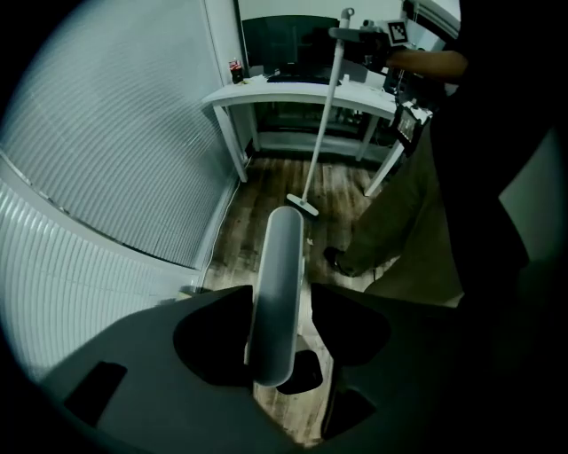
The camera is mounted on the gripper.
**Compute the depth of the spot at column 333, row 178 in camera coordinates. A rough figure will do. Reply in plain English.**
That's 115 cm.

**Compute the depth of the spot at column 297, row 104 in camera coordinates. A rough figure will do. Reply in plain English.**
That's 136 cm.

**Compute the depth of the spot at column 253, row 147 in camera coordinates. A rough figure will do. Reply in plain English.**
That's 133 cm.

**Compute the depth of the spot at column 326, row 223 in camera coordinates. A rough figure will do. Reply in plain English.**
That's 96 cm.

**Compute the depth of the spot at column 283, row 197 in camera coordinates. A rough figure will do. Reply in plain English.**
That's 106 cm.

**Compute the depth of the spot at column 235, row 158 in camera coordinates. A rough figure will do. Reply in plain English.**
That's 92 cm.

